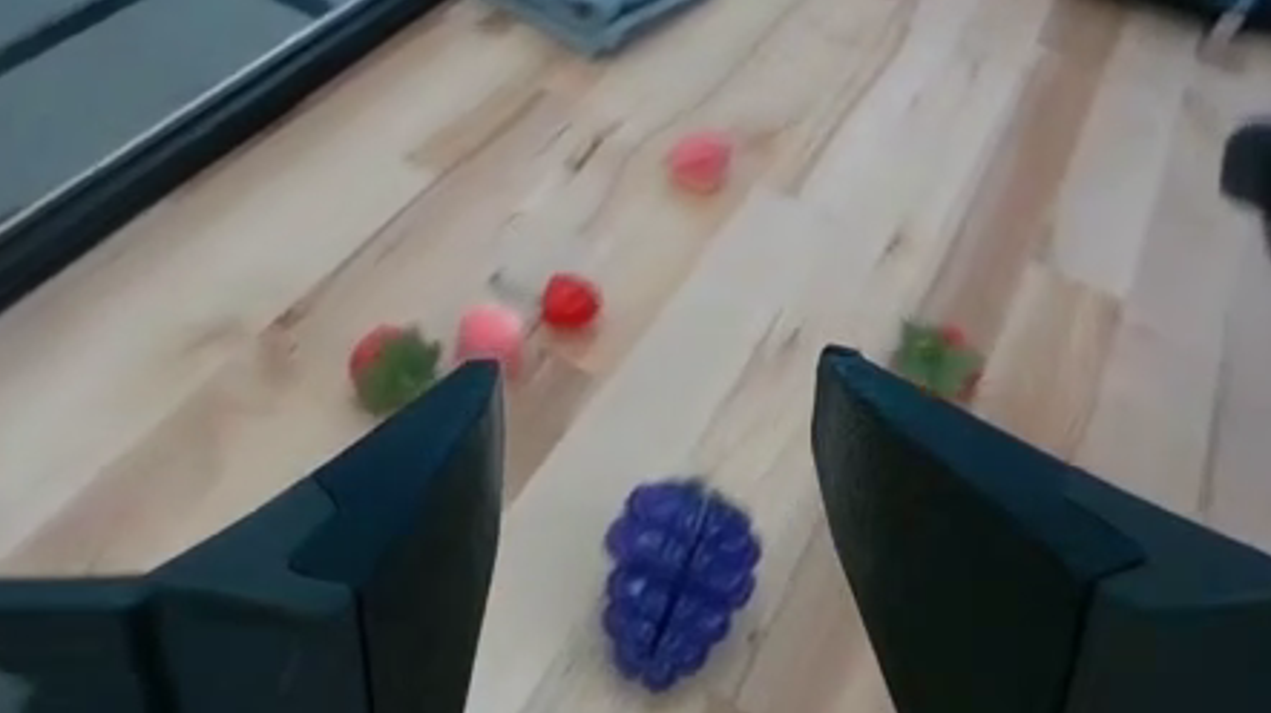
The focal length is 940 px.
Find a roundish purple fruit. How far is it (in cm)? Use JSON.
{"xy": [682, 541], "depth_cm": 29.0}
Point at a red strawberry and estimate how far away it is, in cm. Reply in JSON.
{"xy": [573, 300], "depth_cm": 39.0}
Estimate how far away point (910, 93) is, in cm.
53.4
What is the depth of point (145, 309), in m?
0.40
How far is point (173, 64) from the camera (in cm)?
187.2
